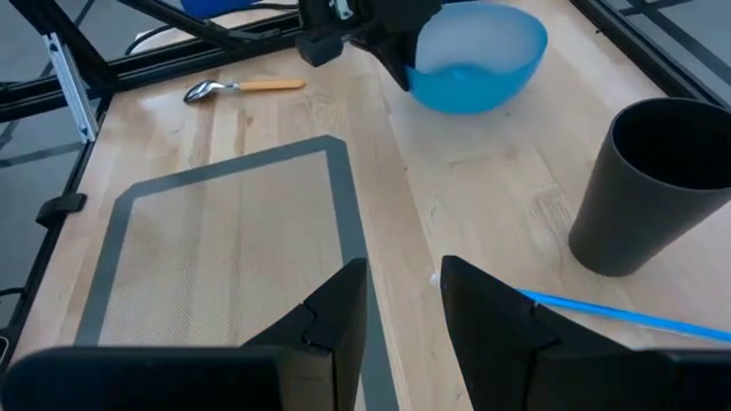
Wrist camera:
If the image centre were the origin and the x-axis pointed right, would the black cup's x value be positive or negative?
Positive.
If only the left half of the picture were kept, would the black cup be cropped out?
Yes.
